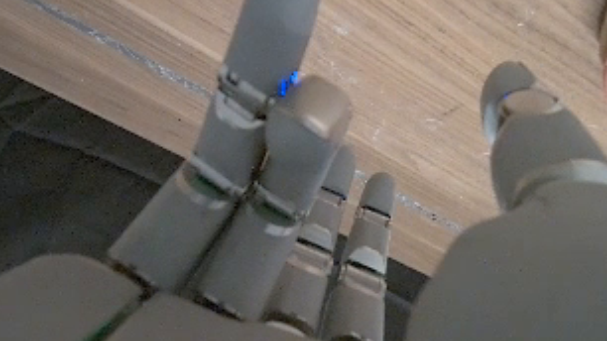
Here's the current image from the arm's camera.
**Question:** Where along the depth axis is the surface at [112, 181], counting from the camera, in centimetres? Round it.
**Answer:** 65 cm.

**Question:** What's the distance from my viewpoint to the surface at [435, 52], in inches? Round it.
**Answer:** 11 in.

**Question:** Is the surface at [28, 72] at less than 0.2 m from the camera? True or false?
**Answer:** False.

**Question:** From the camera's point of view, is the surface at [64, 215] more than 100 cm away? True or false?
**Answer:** False.

